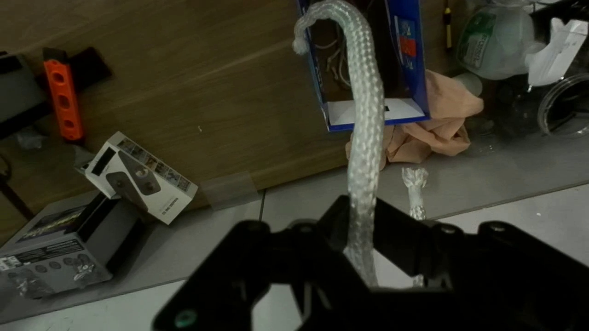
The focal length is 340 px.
please estimate depth for the point at 7,184
Answer:
89.2 centimetres
please estimate depth for the point at 80,293
Answer:
80.3 centimetres
please estimate depth for the point at 53,101
Answer:
76.2 centimetres
